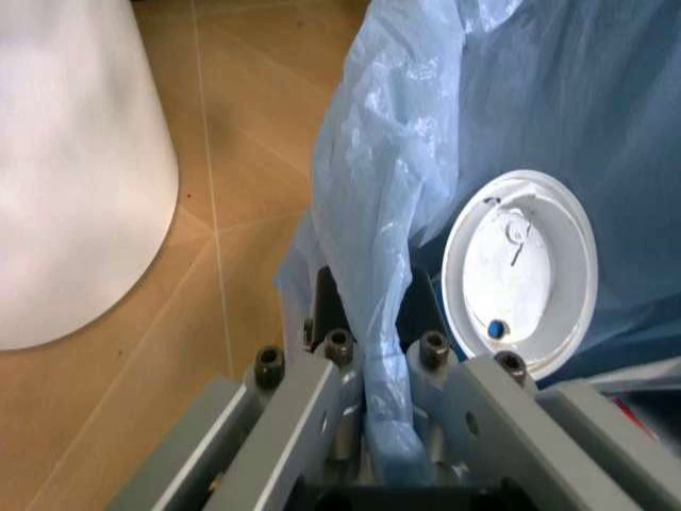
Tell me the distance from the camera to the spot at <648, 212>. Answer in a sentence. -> The depth is 17.2 cm.
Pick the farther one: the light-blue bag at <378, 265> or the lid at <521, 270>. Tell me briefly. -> Farther: the lid
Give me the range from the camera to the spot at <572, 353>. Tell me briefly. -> Somewhere near 19.3 cm.
